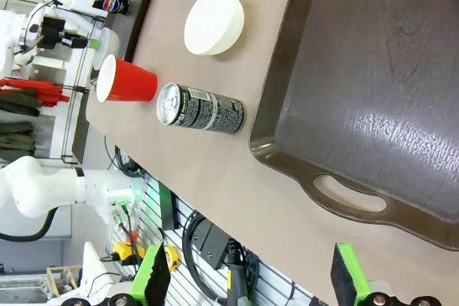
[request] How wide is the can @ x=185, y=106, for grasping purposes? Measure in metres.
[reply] 0.049 m.
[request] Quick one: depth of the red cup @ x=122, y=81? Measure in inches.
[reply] 21.5 in.
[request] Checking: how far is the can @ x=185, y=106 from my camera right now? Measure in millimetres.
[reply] 351 mm.
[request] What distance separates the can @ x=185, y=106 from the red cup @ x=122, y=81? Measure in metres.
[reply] 0.271 m.
